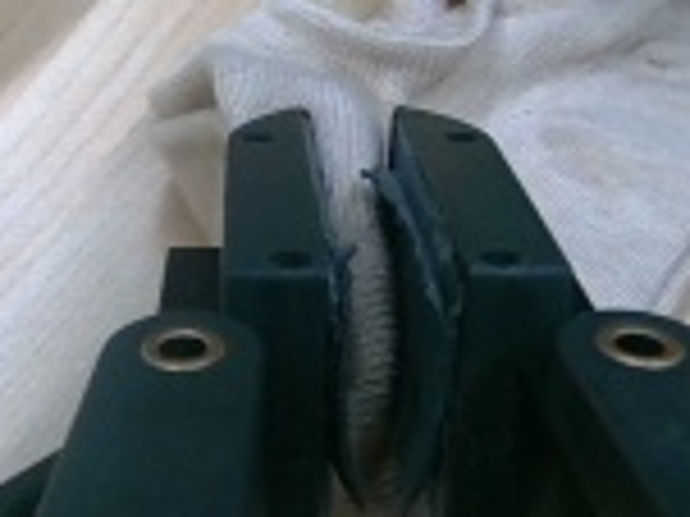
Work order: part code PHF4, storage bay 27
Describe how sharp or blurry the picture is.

Blurry and low resolution.

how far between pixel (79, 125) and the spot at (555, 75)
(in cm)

8.6 cm.

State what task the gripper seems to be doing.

It seems to be grasping a fold of pale, ribbed fabric between its jaws.

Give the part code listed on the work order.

PHF4

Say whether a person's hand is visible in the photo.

No, no hand is visible.

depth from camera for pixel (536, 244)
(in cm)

8.5 cm.

